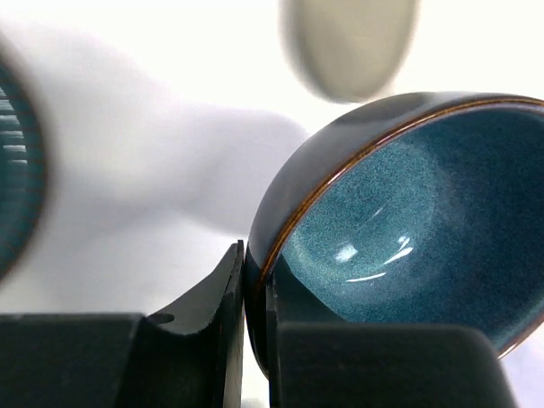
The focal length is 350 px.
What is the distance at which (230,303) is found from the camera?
0.282ft

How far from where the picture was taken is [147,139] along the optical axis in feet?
0.589

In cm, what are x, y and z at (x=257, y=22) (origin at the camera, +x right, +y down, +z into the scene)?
(-0.8, -10.3, 20.2)

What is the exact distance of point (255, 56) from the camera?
20.7cm

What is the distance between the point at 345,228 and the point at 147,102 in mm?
117

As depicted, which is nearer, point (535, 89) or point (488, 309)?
point (488, 309)

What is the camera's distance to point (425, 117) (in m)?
0.094

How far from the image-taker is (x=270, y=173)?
24.2cm

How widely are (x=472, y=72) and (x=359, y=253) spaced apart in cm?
34.1

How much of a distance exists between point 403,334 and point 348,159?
2.70 inches

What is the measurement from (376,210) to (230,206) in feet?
0.306

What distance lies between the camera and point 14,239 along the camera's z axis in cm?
14.5

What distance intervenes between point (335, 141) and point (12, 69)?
0.127 metres

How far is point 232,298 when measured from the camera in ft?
0.291

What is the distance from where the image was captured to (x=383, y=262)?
188mm

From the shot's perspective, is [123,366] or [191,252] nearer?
[123,366]

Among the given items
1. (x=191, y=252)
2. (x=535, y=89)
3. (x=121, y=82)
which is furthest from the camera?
(x=535, y=89)

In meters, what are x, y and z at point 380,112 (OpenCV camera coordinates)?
(0.033, -0.028, 0.108)

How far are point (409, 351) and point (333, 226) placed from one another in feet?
0.471

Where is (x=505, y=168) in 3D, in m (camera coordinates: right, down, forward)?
(0.099, -0.015, 0.148)

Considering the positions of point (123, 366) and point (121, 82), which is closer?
point (123, 366)

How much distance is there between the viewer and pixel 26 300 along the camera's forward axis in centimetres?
16.3

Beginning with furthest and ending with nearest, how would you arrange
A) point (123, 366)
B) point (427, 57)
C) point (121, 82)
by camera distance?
1. point (427, 57)
2. point (121, 82)
3. point (123, 366)
